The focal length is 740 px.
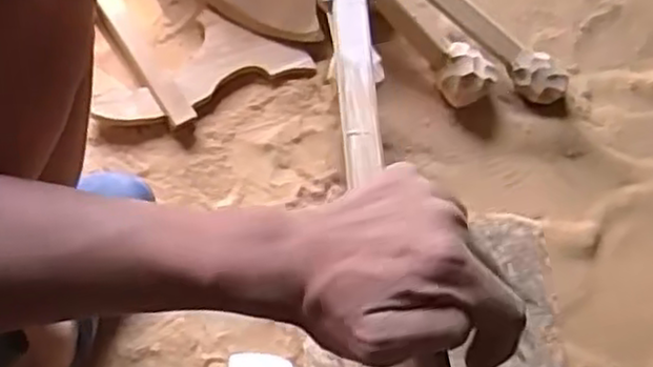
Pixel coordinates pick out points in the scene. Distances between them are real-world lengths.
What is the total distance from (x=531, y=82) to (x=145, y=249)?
592 millimetres

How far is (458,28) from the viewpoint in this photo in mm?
855

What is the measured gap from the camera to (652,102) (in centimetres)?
87.1

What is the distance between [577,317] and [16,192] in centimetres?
61.9

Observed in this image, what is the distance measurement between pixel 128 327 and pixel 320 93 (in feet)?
1.067

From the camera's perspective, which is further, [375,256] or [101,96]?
[101,96]

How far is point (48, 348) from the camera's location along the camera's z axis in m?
0.599

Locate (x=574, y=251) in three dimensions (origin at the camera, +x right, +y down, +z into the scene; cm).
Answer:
(26.7, 7.4, 80.7)

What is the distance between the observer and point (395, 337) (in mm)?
318

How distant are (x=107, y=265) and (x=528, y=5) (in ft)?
2.314

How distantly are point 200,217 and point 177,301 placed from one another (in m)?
0.042

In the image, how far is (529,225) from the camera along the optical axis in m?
0.638

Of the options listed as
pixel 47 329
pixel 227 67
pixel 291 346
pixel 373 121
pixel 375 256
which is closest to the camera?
pixel 375 256

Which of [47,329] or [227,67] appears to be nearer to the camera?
[47,329]

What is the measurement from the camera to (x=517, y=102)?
86.8cm

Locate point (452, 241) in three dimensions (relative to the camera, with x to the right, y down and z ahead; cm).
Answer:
(5.5, 2.5, 32.6)

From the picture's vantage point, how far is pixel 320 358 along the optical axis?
0.566 meters

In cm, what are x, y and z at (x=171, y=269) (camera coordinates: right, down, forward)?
(-7.1, 4.0, 33.7)

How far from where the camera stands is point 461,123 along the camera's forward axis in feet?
2.764

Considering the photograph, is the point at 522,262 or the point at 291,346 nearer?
the point at 522,262

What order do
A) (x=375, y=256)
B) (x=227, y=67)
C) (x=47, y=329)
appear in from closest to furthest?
(x=375, y=256), (x=47, y=329), (x=227, y=67)

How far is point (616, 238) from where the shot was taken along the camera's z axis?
811mm

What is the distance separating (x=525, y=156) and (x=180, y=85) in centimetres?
38.3
